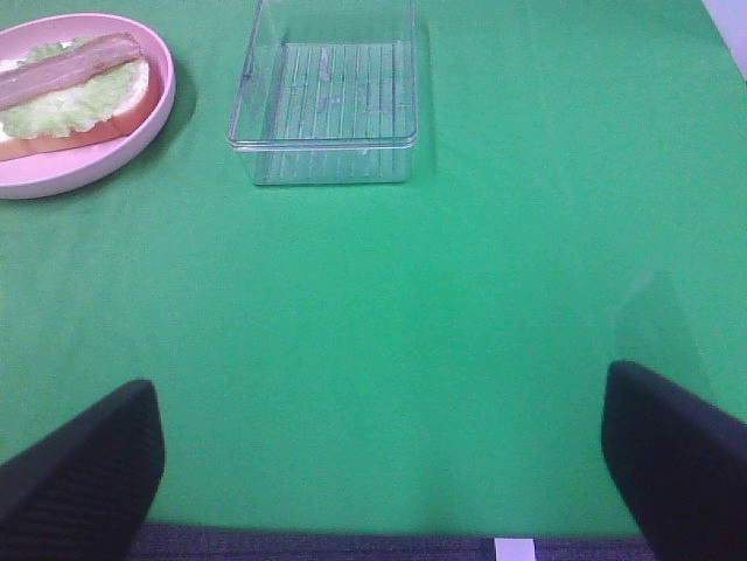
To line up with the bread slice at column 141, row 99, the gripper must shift left.
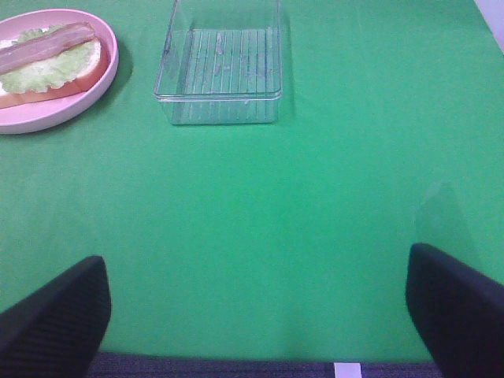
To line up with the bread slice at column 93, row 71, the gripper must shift left.
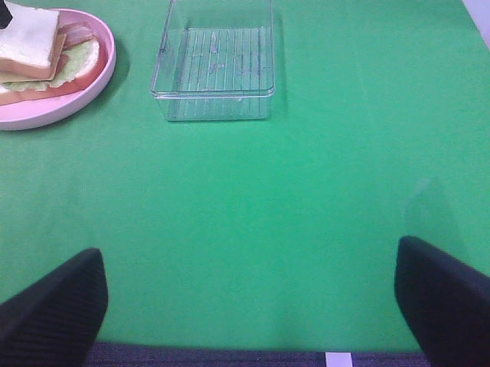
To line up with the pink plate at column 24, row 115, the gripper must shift left.
